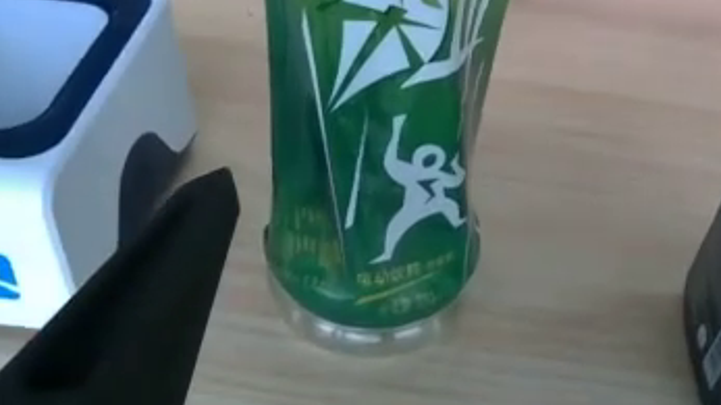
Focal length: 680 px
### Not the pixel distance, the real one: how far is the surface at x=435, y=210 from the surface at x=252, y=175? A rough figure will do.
around 13 cm

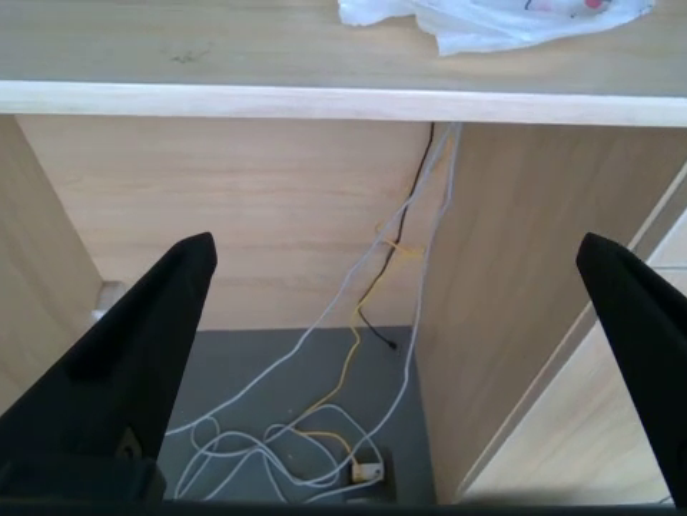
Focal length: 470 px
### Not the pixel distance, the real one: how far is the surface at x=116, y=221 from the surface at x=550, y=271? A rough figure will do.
around 82 cm

